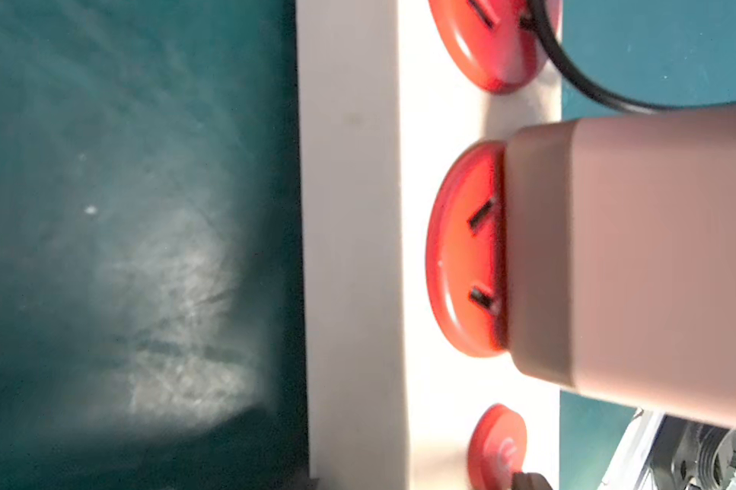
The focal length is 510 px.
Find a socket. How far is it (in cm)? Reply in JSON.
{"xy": [469, 246], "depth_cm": 8.4}
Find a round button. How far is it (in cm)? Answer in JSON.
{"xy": [498, 449], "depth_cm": 9.2}
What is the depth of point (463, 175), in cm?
8.3
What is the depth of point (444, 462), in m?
0.086
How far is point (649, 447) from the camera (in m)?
0.231
